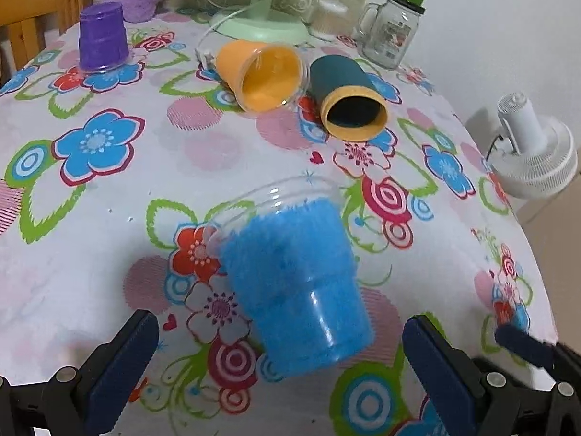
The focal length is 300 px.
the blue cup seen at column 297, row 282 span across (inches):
2.3
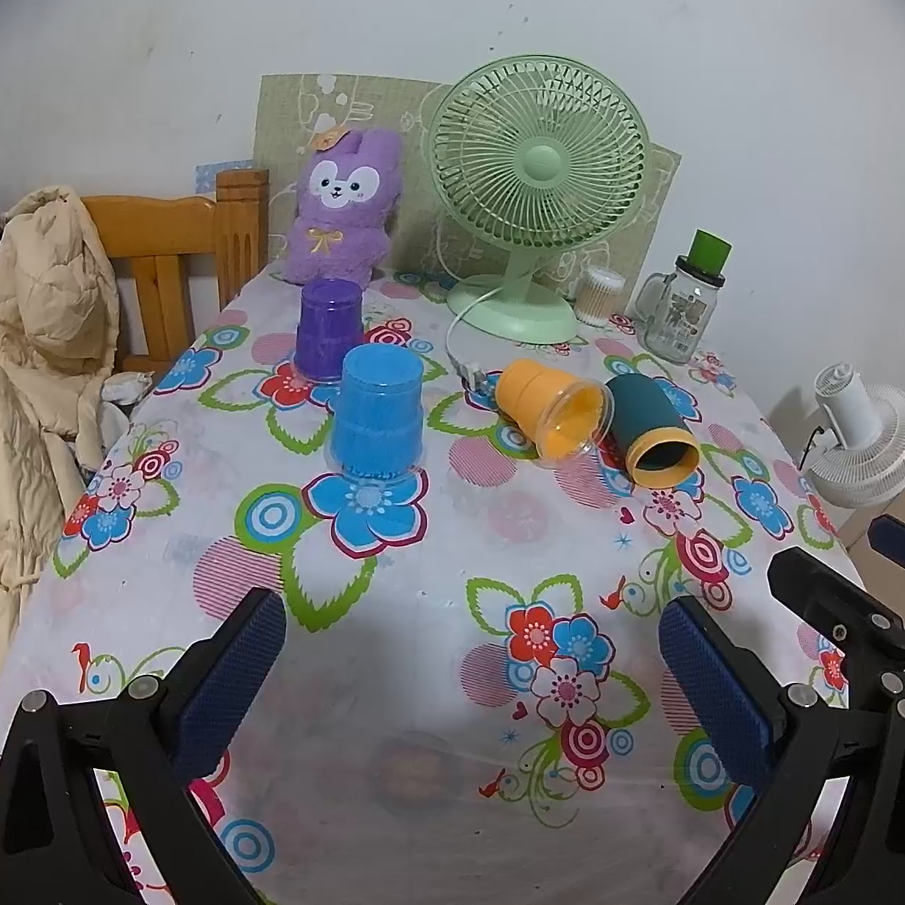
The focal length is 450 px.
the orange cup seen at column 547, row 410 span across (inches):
2.6
